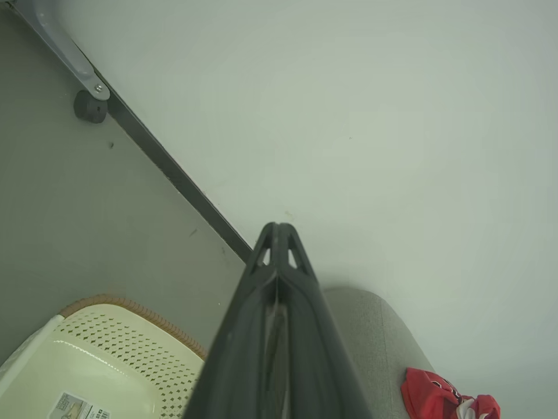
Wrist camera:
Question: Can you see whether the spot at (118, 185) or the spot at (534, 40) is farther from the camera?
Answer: The spot at (118, 185).

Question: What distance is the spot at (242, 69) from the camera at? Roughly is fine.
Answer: 20 inches.

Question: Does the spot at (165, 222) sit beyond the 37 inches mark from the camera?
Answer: No.

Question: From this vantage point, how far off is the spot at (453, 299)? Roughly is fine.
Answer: 29 inches.

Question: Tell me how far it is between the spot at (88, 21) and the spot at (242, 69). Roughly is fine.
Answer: 12 inches.

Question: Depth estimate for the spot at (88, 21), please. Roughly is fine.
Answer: 20 inches.

